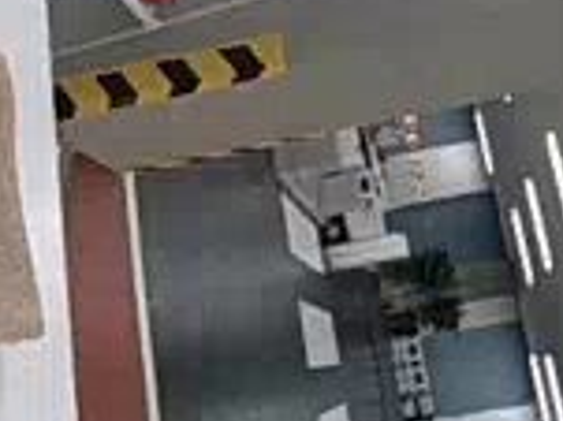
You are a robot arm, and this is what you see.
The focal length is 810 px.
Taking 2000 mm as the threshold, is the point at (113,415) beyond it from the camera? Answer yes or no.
yes
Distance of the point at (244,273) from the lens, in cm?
510.4 cm
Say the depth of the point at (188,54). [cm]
229.6 cm
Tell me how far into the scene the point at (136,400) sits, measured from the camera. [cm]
306.9 cm
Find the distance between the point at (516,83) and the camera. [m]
2.747 m
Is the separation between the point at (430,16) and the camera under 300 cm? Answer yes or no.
yes
